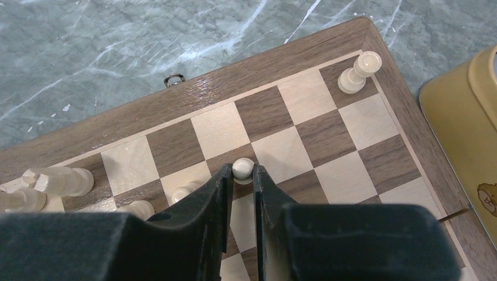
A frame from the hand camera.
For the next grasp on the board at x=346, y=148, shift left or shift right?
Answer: right
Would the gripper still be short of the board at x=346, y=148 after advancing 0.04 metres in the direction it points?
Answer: no
